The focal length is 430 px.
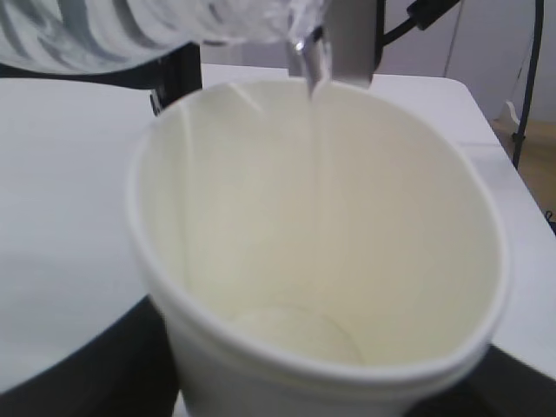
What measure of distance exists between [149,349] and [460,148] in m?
0.35

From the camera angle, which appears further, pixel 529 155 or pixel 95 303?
pixel 529 155

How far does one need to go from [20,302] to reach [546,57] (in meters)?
1.70

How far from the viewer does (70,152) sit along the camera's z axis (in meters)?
0.37

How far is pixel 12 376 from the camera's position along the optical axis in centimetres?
19.7

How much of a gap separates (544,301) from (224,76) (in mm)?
423

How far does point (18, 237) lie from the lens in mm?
277

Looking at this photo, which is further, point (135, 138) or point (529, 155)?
point (529, 155)

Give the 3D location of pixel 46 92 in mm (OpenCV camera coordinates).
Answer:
(-255, -112, 476)

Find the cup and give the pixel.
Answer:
(321, 261)

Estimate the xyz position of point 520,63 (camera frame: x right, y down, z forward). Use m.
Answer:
(0.831, -0.447, 1.477)

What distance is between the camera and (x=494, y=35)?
141.5 cm

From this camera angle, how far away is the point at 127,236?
0.28 meters

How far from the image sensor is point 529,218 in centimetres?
29.3

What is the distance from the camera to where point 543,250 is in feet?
0.88

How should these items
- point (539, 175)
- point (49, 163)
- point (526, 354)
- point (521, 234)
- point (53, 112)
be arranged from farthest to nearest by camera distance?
point (539, 175), point (53, 112), point (49, 163), point (521, 234), point (526, 354)

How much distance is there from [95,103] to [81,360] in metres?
0.43

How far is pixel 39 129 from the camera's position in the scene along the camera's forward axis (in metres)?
0.40
